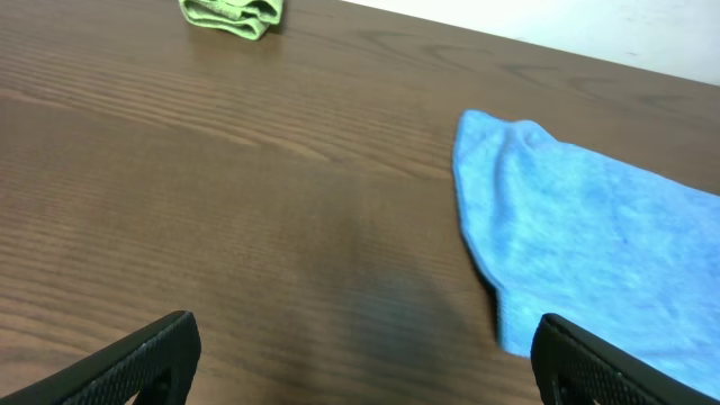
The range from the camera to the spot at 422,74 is 43.8 centimetres.
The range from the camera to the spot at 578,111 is 44.7 centimetres.
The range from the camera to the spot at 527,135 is 36.6 centimetres.
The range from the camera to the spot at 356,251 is 26.0 centimetres.
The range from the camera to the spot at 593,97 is 47.9 centimetres.
